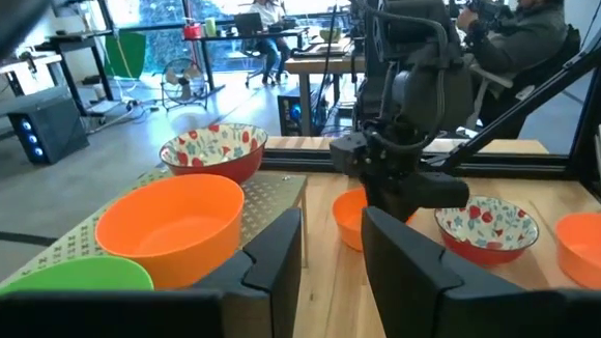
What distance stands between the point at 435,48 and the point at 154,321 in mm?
338

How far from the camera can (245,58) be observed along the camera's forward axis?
431.2 cm

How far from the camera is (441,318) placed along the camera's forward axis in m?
0.058

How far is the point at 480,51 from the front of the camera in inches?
69.52

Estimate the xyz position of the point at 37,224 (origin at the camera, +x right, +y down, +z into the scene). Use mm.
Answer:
(-1643, 347, 2091)

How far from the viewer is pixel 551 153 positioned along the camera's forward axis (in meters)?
0.646

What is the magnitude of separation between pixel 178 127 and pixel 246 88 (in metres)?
1.192

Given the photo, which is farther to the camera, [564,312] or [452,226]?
[452,226]

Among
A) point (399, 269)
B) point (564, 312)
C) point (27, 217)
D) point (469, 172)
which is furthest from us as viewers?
point (27, 217)

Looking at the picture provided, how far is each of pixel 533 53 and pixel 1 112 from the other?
396.9 cm

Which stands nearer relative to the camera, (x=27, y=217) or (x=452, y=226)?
(x=452, y=226)

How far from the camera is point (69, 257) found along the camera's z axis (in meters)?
0.308

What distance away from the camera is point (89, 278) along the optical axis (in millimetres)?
223

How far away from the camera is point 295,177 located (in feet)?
1.343

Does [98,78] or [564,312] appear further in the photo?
[98,78]

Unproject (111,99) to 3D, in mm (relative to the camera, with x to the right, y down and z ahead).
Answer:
(-2383, -881, 4210)

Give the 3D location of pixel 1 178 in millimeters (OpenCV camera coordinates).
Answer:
(-2462, 81, 2752)

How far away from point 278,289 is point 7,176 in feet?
11.983

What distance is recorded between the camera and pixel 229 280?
0.201 ft

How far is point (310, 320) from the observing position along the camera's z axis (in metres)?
0.387

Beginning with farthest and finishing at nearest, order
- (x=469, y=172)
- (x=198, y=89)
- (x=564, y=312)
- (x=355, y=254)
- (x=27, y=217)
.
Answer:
(x=198, y=89), (x=27, y=217), (x=469, y=172), (x=355, y=254), (x=564, y=312)

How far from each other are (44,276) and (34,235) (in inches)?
89.38

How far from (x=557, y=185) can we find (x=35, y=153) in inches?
144.46
